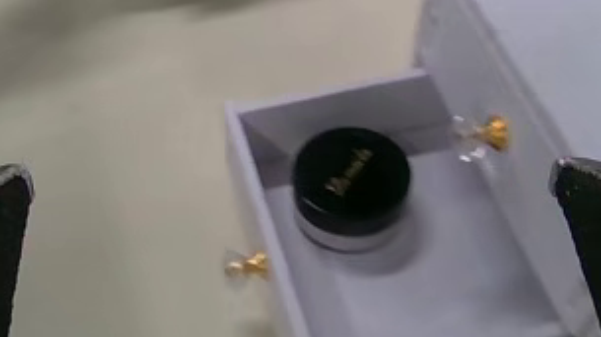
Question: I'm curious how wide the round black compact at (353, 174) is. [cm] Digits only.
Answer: 4.8

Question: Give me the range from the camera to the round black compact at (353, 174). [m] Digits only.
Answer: 0.337

